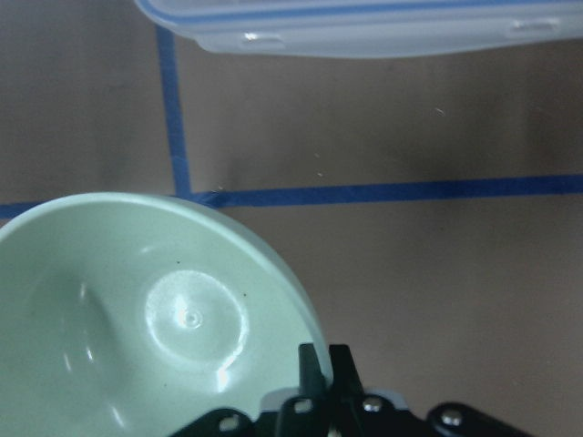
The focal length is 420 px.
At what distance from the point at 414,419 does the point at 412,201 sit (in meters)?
0.145

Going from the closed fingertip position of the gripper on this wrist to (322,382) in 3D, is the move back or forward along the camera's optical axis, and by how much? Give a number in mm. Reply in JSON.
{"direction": "back", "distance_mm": 31}

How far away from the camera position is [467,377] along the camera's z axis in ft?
0.808

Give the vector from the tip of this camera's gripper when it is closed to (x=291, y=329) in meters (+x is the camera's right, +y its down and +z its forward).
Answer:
(-0.013, -0.016, 0.001)

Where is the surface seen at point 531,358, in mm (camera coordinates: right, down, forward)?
(135, 79, 240)

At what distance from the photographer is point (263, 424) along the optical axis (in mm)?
111

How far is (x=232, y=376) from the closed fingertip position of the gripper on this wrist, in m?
0.047

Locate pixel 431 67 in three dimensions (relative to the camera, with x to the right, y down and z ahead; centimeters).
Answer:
(7.3, -8.0, 22.5)

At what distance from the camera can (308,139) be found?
239 millimetres

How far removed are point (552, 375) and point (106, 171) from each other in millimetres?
287

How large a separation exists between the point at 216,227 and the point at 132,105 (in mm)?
147

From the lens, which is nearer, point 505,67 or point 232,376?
point 232,376

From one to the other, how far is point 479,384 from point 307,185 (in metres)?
0.153

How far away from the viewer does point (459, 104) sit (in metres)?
0.225

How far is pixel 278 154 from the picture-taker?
0.794 ft

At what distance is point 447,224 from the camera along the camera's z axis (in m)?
0.235

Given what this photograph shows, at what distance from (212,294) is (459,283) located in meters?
0.140

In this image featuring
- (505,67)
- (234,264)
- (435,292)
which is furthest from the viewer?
(435,292)

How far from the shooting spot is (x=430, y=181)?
9.18 inches

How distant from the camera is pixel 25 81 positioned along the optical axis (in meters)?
0.256

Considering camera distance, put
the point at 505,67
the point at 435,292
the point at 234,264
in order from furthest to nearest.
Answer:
the point at 435,292 → the point at 505,67 → the point at 234,264

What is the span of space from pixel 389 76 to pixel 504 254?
11.6 centimetres

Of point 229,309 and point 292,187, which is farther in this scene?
point 292,187

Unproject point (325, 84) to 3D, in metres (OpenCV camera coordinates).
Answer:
(0.018, -0.074, 0.233)

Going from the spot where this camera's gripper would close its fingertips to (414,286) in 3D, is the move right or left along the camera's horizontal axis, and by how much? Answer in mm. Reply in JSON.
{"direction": "right", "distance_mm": 58}

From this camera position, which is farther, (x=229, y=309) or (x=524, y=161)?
(x=524, y=161)

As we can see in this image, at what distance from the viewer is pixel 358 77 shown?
23.0cm
